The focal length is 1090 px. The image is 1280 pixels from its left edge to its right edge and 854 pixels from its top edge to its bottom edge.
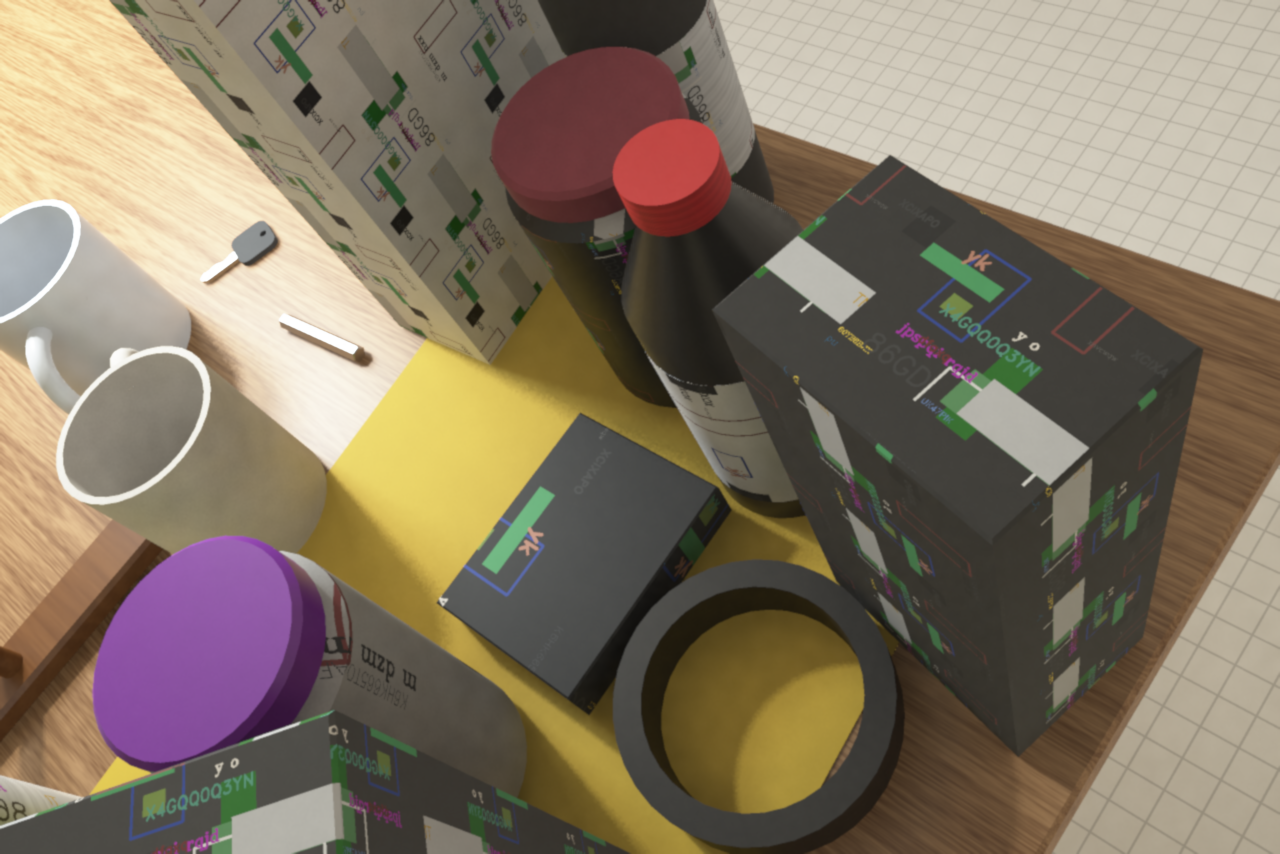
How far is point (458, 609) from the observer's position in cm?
41.7

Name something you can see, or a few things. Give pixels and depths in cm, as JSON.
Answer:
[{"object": "jar", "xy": [285, 663], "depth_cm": 27.8}]

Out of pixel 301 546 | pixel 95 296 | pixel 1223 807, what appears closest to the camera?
pixel 301 546

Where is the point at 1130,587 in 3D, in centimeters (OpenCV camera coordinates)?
(13.4, 4.4, 29.8)

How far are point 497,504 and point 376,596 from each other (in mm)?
64

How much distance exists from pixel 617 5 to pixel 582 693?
241mm

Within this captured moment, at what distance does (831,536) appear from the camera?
33.8 centimetres

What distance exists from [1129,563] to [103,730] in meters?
0.270

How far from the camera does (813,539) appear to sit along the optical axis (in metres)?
0.408

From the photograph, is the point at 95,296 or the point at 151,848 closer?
the point at 151,848

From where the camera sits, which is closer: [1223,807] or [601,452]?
[601,452]

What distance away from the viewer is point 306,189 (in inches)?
16.74

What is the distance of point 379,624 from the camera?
321 mm

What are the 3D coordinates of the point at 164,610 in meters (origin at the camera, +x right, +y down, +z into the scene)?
(-0.130, 0.050, 0.298)

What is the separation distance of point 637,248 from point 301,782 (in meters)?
0.185

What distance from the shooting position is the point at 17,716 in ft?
1.588

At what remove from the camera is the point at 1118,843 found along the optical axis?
1125 millimetres

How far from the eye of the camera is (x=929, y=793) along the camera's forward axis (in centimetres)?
35.4
